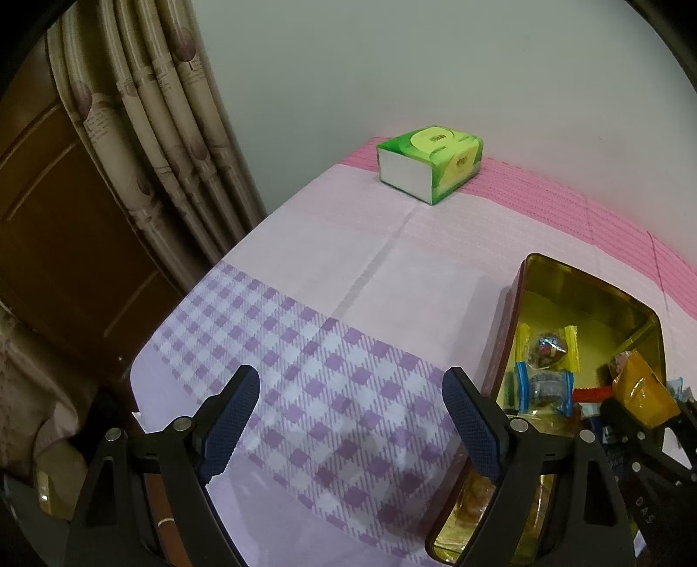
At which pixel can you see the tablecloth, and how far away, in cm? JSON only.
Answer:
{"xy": [305, 271], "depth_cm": 27.4}

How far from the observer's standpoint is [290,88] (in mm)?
479

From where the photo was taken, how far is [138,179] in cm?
53.0

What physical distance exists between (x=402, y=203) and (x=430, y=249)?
0.091 meters

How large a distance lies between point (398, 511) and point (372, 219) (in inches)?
11.52

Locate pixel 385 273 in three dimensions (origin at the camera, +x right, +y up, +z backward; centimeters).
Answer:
(3.5, 2.1, -25.6)

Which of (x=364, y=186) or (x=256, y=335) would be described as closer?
(x=256, y=335)

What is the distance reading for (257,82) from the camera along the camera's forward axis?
502 millimetres

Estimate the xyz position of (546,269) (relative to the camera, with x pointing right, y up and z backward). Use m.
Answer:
(0.172, 0.022, -0.187)

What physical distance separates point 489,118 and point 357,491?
0.511m

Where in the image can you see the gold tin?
[529,279]

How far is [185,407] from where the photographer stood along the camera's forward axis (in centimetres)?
19.7

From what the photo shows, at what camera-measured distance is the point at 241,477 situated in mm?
157

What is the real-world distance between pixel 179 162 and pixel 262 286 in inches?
25.75

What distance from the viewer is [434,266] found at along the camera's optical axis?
252mm

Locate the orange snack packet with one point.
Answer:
(643,388)

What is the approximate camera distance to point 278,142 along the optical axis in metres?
0.647

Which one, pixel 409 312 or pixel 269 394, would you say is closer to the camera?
pixel 269 394

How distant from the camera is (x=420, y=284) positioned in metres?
0.242

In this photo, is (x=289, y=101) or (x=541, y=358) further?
(x=289, y=101)

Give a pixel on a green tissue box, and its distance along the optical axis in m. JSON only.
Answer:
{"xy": [429, 164], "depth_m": 0.275}
